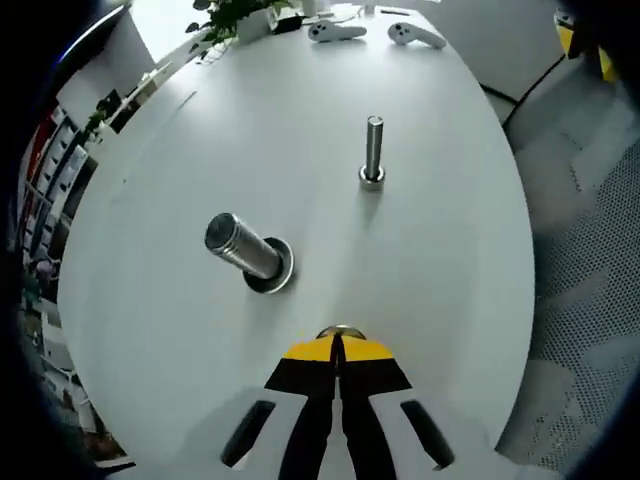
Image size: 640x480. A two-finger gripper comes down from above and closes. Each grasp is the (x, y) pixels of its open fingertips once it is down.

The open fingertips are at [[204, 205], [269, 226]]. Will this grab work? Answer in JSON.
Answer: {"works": false, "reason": "slips"}

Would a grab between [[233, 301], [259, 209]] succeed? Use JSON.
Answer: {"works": true}

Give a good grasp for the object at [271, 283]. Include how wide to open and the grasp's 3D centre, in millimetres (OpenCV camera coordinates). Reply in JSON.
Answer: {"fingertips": [[211, 270], [300, 235]], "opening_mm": 58, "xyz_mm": [-44, 6, 108]}

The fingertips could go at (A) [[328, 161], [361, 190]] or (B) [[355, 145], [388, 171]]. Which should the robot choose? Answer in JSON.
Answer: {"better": "B", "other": "misses"}

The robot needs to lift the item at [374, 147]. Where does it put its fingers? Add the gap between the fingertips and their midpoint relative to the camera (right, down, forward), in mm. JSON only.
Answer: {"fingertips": [[356, 155], [390, 159]], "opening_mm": 23, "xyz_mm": [26, -57, 131]}

